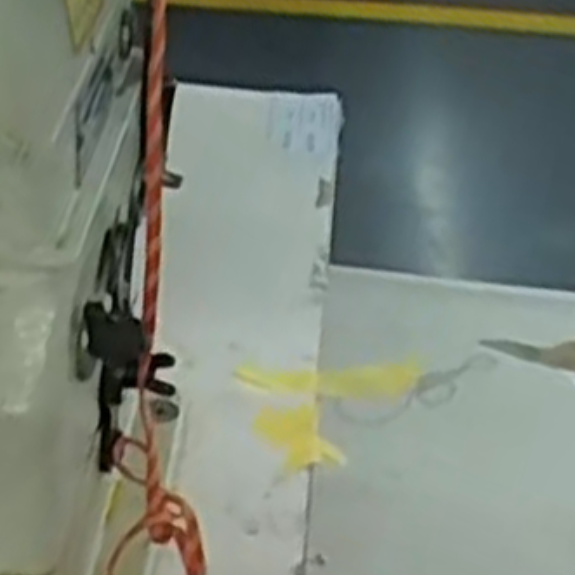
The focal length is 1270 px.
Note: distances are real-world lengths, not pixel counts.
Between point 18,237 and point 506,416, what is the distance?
1.903 ft

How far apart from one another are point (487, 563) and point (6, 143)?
1.788ft

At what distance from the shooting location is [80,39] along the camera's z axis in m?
0.35

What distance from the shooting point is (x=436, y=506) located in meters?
0.80

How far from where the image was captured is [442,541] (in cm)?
78.5

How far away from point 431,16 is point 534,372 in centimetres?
163.2

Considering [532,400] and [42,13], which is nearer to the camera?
[42,13]

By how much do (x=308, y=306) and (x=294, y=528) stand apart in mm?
145

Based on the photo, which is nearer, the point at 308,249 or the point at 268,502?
the point at 268,502

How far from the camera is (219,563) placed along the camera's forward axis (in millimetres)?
468

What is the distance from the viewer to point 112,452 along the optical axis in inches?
17.30

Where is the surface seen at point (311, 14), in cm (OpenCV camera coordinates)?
(4.4, -50.3, 236.8)

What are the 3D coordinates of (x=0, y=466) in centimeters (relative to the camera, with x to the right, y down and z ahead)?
(-7.8, 4.9, 34.4)

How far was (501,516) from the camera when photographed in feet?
2.65

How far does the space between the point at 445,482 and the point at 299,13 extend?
5.494ft

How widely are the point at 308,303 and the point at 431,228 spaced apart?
1.84m

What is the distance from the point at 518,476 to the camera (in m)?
0.83

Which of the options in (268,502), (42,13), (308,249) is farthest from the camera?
(308,249)

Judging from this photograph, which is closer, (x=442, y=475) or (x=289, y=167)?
(x=289, y=167)

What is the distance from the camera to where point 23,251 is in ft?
1.09

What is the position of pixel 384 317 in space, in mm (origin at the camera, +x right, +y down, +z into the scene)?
(74, 23, 977)

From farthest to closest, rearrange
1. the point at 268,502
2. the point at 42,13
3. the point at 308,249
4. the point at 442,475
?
the point at 442,475, the point at 308,249, the point at 268,502, the point at 42,13

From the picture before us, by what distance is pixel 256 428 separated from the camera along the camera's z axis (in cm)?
53.1
